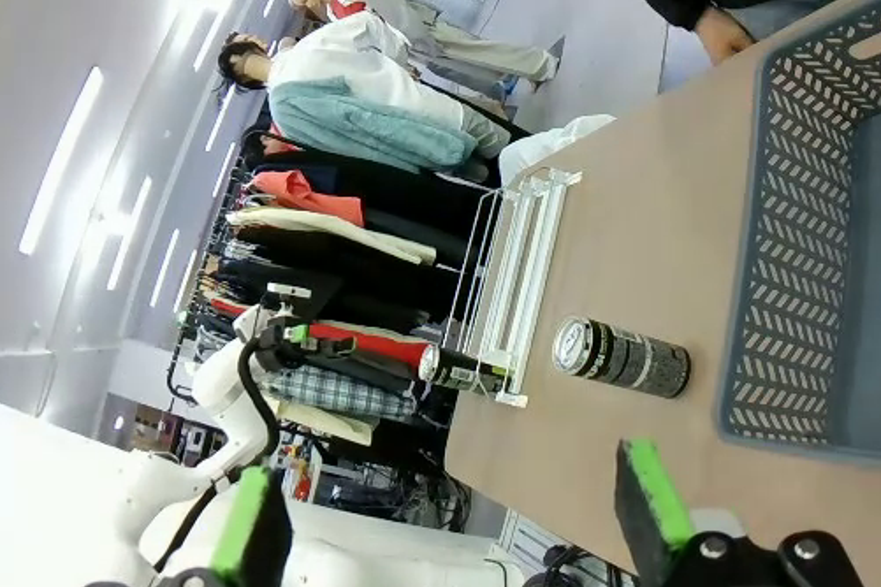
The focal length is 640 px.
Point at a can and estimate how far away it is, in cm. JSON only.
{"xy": [595, 350], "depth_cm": 57.7}
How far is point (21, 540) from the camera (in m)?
1.021
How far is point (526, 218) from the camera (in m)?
1.116
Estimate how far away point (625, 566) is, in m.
0.602
